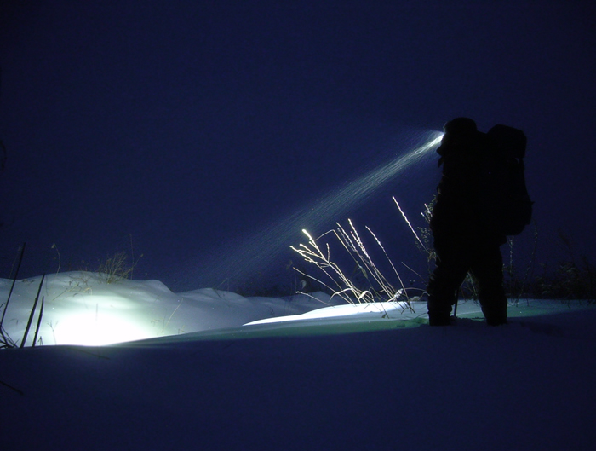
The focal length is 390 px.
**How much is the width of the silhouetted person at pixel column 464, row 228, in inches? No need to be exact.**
Approx. 24 in.

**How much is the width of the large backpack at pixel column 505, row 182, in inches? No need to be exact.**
Approx. 14 in.

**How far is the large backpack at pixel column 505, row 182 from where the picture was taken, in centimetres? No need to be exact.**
Approx. 305 cm.

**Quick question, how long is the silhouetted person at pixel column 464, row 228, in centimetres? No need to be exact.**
Approx. 174 cm.

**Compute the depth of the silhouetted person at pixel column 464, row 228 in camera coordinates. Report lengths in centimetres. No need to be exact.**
Approx. 318 cm.

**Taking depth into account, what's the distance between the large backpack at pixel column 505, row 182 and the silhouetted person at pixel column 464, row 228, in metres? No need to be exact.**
Approx. 0.48 m.

